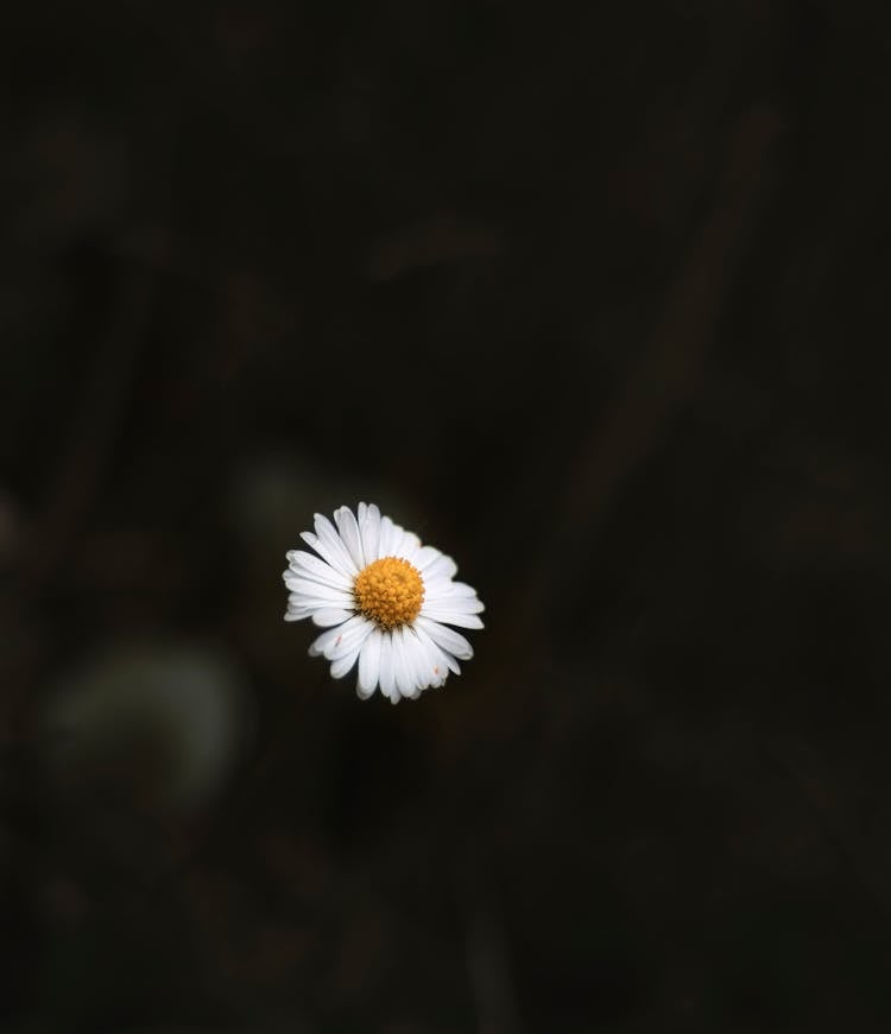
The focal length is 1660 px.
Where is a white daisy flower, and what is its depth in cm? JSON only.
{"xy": [380, 602], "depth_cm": 17.7}
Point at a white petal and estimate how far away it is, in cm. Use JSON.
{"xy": [370, 664], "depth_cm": 17.3}
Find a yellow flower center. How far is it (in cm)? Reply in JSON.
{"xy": [390, 591], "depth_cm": 17.7}
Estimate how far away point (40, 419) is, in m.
0.26
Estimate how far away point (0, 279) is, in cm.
25.5
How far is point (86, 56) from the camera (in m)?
0.25
